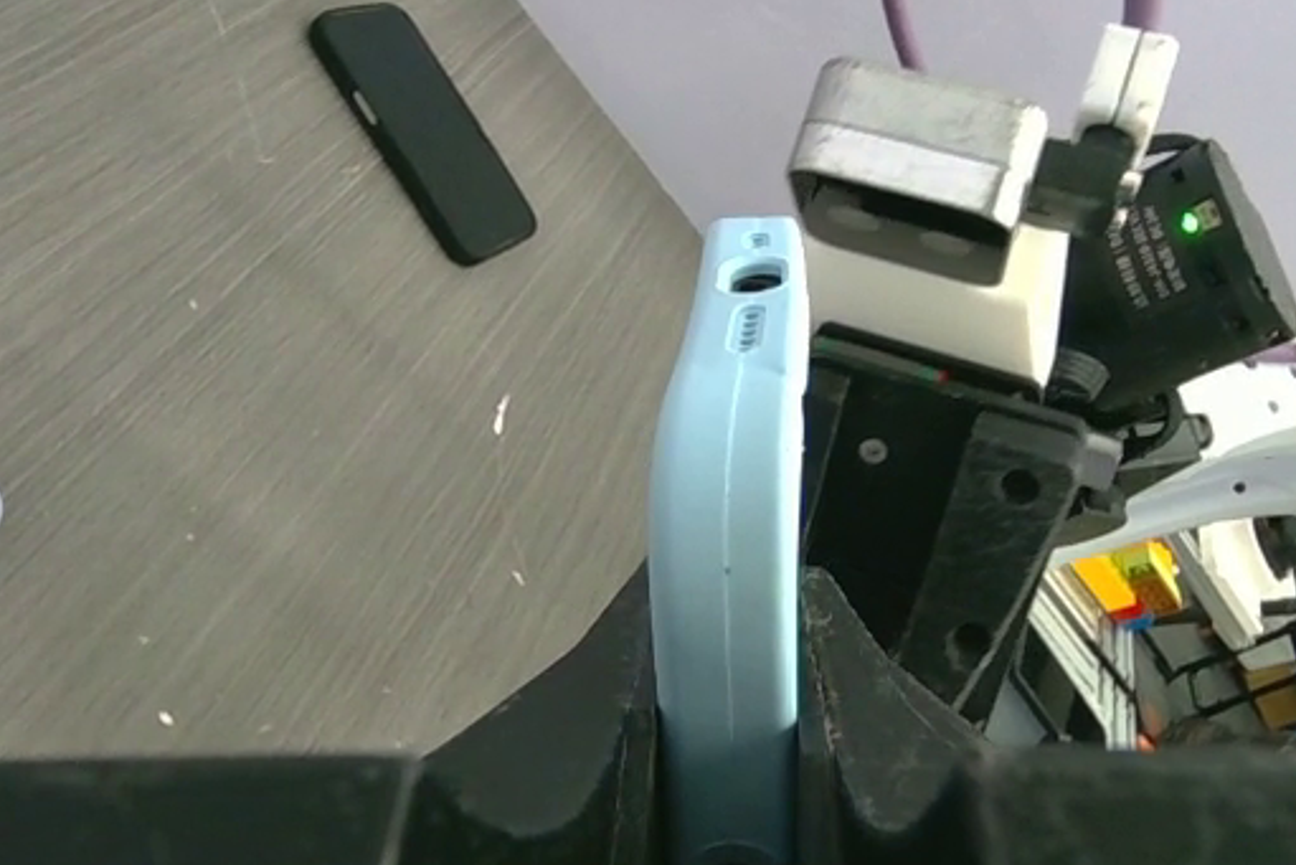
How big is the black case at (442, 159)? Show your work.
Actual size ≈ 15.1 cm
Opposite edges: (345, 8), (502, 251)
Size in the image = √((502 - 345)² + (251 - 8)²) = 289 px
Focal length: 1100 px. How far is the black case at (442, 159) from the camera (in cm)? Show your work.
Depth = focal length × actual size / size in the image = 1100 × 15.1 / 289 = 57.5 cm
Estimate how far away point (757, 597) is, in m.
0.089
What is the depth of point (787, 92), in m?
0.765
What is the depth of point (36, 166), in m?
0.428
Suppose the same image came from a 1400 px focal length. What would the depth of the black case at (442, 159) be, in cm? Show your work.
Depth = focal length × actual size / size in the image = 1400 × 15.1 / 289 = 73.1 cm
